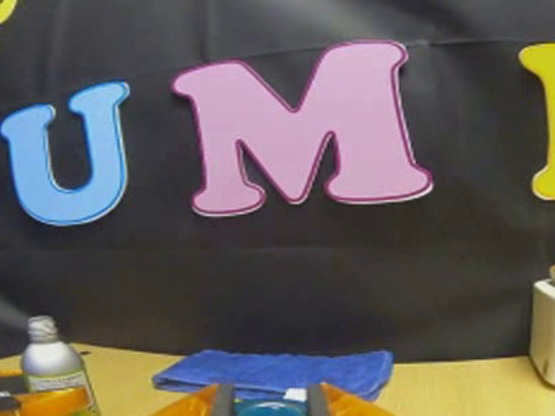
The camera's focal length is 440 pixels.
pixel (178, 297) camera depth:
71.4 cm.
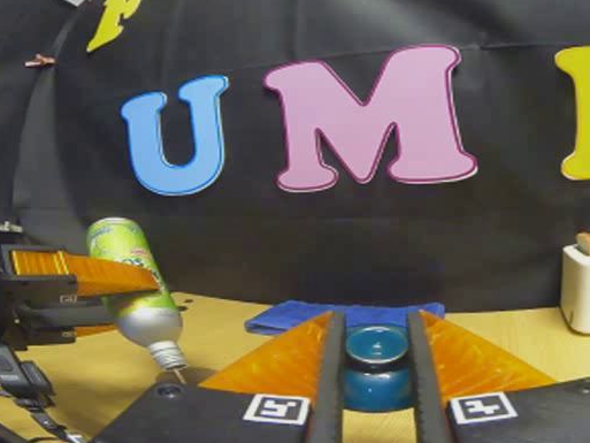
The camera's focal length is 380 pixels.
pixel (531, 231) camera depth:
51.8 cm.
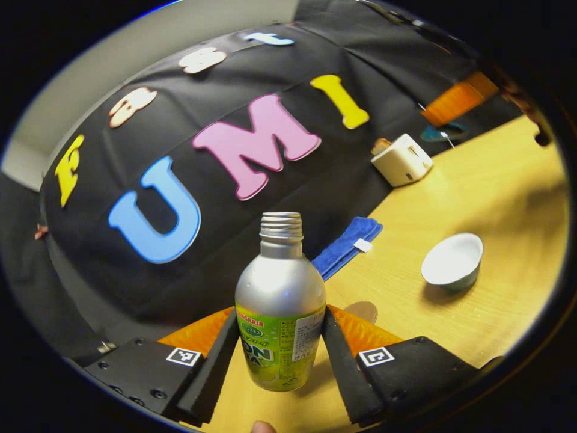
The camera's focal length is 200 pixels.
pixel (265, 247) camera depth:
10.6 cm.
